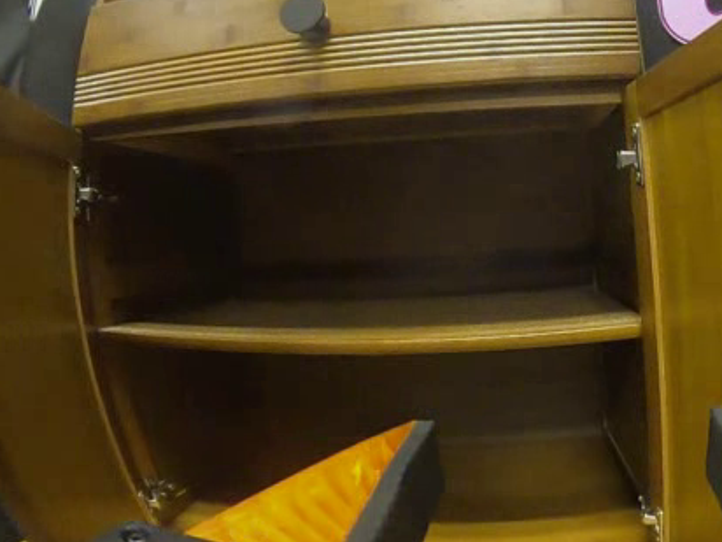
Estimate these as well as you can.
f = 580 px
Which is farther out, the surface at 414,392 or the surface at 565,472?
A. the surface at 414,392
B. the surface at 565,472
Answer: A.
How far does the wooden shoe cabinet at 360,13 lie from the point of view of this shot?
A. 196.6 centimetres
B. 44.3 centimetres
C. 93.3 centimetres
Answer: B.
distance camera the surface at 139,74
A. 51.4 centimetres
B. 297.9 centimetres
C. 92.4 centimetres
D. 165.9 centimetres
Answer: A.
what is distance of the surface at 130,449 to the camera
A. 58.4 centimetres
B. 36.0 centimetres
Answer: A.
What depth does the camera see the surface at 428,483 at?
A. 25.8 centimetres
B. 14.5 centimetres
Answer: B.
depth of the surface at 337,192
A. 87.4 centimetres
B. 60.1 centimetres
C. 41.3 centimetres
Answer: A.
